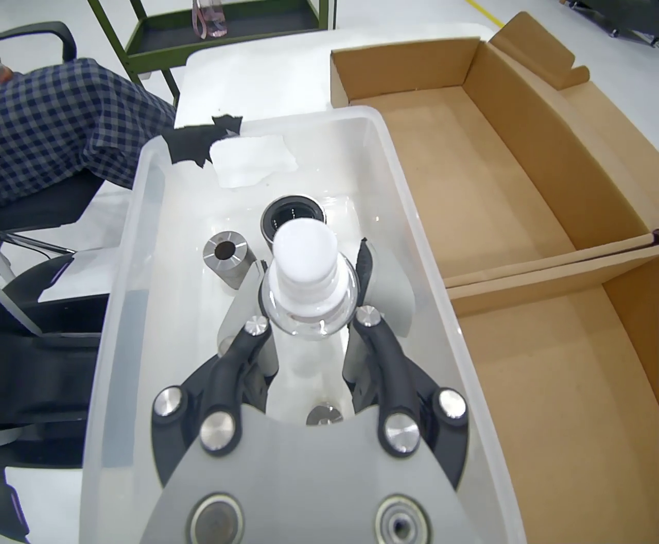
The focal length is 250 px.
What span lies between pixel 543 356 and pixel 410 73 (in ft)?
1.247

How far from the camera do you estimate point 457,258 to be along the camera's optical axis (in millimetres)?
244

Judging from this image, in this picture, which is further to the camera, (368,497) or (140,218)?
(140,218)

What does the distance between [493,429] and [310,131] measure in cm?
23.1

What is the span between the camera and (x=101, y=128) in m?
0.414

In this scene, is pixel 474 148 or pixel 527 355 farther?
pixel 474 148

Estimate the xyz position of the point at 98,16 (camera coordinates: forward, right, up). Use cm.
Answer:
(56.5, -58.7, 65.1)

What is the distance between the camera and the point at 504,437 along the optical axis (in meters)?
0.181

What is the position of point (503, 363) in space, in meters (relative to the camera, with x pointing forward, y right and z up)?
(0.203, 0.158, -0.087)

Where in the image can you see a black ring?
[291,213]

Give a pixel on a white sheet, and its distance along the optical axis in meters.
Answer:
(252, 159), 0.224 meters

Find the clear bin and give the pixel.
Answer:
(412, 206)

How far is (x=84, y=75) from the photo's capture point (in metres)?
0.371

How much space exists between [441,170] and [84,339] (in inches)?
29.15

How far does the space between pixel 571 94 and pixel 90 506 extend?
2.342 ft

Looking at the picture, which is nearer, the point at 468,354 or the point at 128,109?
the point at 468,354

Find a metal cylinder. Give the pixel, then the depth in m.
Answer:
[229, 254], 0.218 m

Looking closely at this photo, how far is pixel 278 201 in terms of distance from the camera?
20.2 cm

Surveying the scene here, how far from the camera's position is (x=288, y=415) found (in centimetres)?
19.8

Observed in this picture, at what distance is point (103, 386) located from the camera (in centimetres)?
12.1

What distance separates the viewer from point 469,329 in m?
0.216
